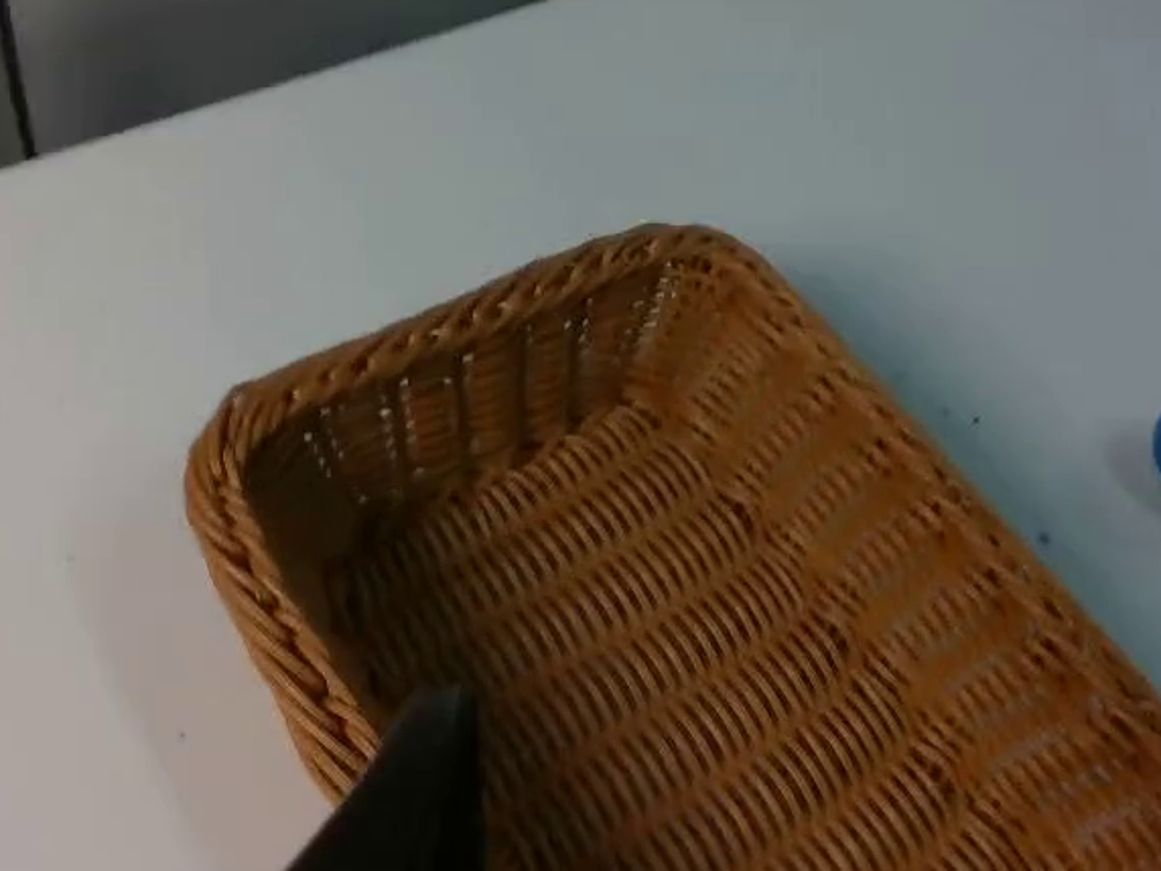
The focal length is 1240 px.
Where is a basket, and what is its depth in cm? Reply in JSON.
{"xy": [607, 496], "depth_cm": 40.1}
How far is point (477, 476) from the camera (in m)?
0.40
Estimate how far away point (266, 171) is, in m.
0.48
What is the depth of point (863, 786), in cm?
35.9
